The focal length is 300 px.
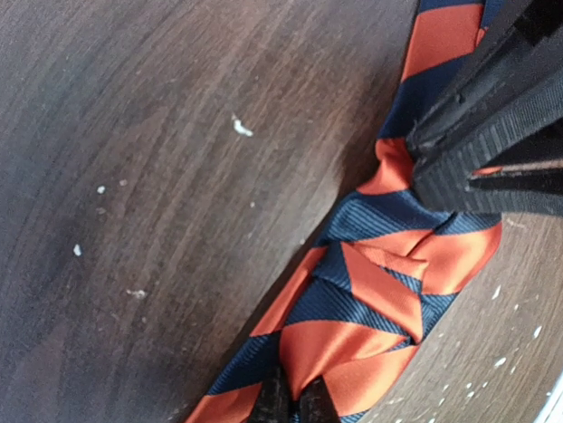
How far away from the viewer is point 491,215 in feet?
0.298

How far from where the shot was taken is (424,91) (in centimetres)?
9.8

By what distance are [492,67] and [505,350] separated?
0.429 feet

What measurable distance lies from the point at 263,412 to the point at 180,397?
4.3 cm

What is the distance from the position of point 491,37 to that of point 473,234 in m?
0.065

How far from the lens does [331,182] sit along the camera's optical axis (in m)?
0.097

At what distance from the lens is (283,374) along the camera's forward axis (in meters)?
0.084

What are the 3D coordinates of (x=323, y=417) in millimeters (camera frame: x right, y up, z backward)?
(10, -49, -61)

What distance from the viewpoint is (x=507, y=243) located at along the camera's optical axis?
11.1cm

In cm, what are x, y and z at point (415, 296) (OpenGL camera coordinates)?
(4.1, -2.6, -8.6)

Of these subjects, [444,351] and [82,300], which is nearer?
[82,300]

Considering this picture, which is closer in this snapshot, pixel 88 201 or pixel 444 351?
pixel 88 201

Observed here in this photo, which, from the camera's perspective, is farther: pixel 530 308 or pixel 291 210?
pixel 530 308

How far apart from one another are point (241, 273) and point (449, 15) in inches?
5.32

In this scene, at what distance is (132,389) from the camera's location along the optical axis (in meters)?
0.087

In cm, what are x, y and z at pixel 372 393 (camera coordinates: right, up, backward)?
(3.1, -6.3, -8.9)

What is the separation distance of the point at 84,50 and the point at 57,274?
0.079m

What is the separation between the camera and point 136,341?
0.286ft

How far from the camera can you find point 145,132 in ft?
0.288

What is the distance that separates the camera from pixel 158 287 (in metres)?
0.089

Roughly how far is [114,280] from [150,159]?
0.040 metres
